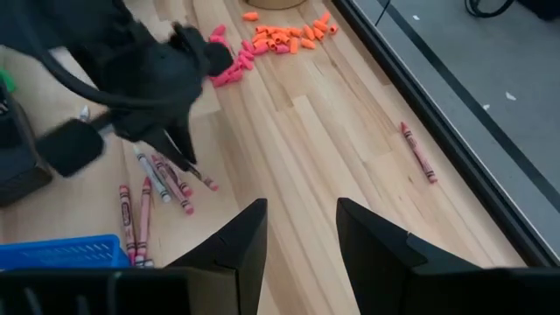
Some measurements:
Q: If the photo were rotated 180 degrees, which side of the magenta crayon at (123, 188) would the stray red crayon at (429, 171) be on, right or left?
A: Left.
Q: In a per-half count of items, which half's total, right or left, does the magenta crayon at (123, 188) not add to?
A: Right.
